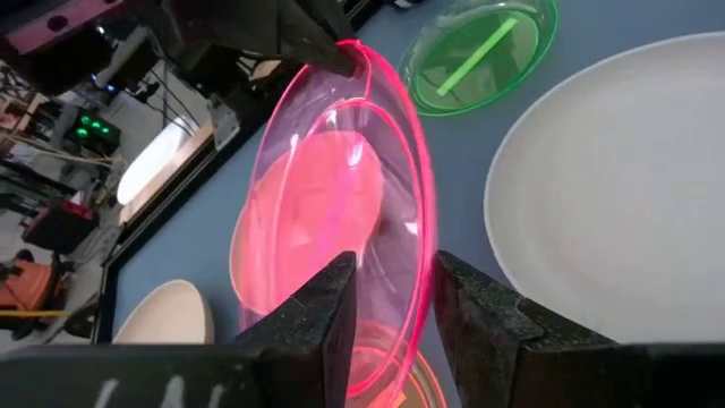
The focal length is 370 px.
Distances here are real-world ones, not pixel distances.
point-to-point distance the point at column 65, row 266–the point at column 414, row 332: 4699 millimeters
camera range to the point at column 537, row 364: 55 millimeters
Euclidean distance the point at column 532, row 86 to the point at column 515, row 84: 14 millimeters
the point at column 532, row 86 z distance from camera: 300 millimeters
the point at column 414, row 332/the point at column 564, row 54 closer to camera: The point at column 414, row 332
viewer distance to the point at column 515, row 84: 308 millimeters
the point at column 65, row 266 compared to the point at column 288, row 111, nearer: The point at column 288, row 111
